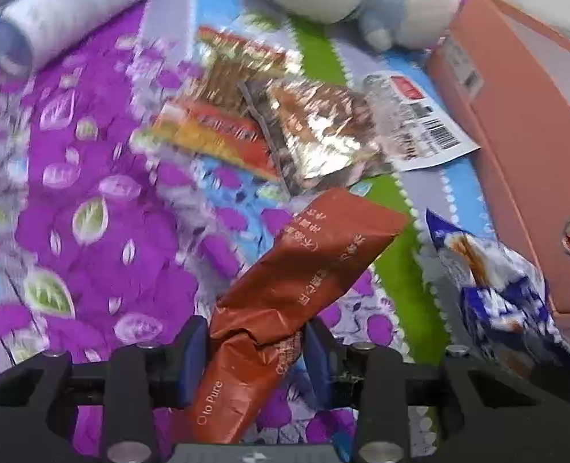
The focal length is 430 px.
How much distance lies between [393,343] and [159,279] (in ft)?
0.435

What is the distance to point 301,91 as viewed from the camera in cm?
32.5

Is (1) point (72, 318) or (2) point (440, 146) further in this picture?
(2) point (440, 146)

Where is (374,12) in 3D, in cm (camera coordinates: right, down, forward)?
(9.5, -22.4, 39.3)

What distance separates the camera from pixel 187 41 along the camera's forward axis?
13.14 inches

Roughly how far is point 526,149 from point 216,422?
302 millimetres

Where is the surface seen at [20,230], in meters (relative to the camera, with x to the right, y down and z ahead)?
(-0.140, 0.000, 0.196)

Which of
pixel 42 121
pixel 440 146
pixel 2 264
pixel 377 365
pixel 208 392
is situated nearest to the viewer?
pixel 377 365

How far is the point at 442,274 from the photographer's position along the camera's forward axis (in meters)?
0.280

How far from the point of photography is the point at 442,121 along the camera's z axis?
363 mm

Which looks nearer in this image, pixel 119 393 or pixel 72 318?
pixel 119 393

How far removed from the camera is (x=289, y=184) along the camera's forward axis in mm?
285

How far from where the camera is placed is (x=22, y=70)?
0.843 feet

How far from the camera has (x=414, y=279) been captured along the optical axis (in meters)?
0.272

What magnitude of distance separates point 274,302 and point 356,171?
17.4 cm

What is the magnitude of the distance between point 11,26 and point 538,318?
365 mm

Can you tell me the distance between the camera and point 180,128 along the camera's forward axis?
274 millimetres

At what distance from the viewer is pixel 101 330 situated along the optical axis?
0.191 meters

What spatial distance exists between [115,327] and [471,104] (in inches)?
13.83

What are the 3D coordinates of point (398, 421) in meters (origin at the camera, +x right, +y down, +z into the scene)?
(0.021, 0.034, 0.070)

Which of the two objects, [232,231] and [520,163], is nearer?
[232,231]

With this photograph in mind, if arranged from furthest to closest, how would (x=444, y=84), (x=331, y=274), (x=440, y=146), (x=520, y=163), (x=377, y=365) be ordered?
(x=444, y=84)
(x=440, y=146)
(x=520, y=163)
(x=331, y=274)
(x=377, y=365)

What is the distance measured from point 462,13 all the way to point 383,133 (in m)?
0.184
